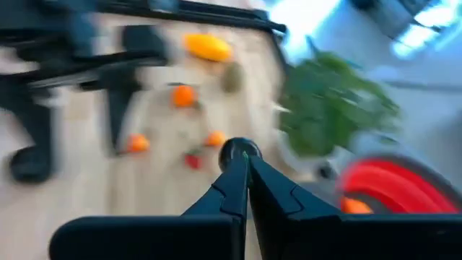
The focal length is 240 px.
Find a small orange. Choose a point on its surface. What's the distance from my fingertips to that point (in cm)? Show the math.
Where the fingertips would meet: at (252, 169), depth ≈ 10.9 cm
Small orange: at (183, 94), depth ≈ 47.5 cm
Forward = object depth − fingertip depth = 47.5 − 10.9 = 36.6 cm
Right of the fingertips ≈ -10.3 cm
Down from the fingertips ≈ -8.8 cm
Straight-line distance = √(forward² + right² + down²) = √(36.6² + (-10.3)² + (-8.8)²) = 39.0 cm
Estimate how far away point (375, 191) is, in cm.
30.0
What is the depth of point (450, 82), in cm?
257.2
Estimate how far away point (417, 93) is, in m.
2.41
